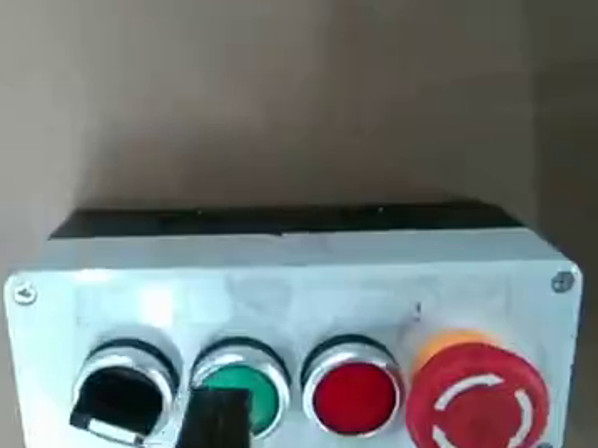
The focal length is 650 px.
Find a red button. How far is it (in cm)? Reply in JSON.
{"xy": [476, 417], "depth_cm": 17.5}
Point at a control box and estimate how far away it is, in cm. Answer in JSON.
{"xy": [395, 338], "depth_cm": 19.0}
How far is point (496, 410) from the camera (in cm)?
17.5
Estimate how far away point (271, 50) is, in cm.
23.4
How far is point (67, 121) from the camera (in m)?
0.240
